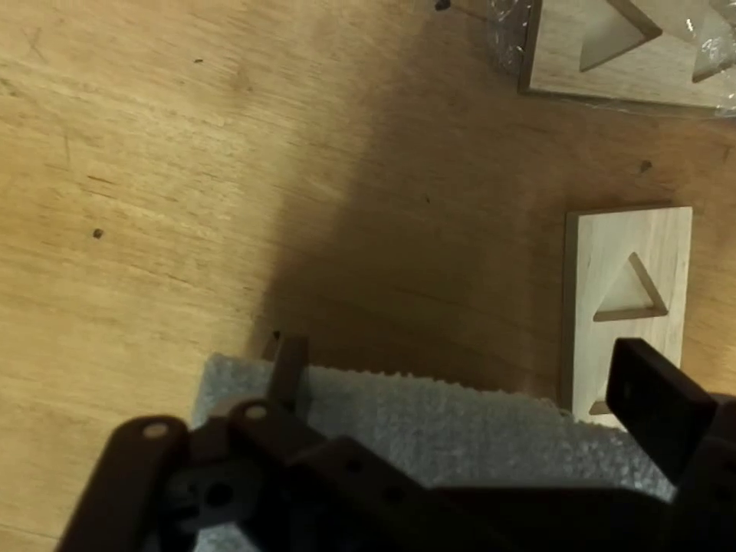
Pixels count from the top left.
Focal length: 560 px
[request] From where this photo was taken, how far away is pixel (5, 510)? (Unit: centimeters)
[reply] approx. 28.1 centimeters
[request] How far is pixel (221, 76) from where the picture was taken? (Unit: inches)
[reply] approx. 9.3 inches
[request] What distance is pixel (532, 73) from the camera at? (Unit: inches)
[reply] approx. 9.1 inches
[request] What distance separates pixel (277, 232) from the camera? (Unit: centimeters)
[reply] approx. 25.5 centimeters
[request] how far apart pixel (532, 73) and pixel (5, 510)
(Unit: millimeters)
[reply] approx. 325 millimeters
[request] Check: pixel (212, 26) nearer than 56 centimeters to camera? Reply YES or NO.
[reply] YES
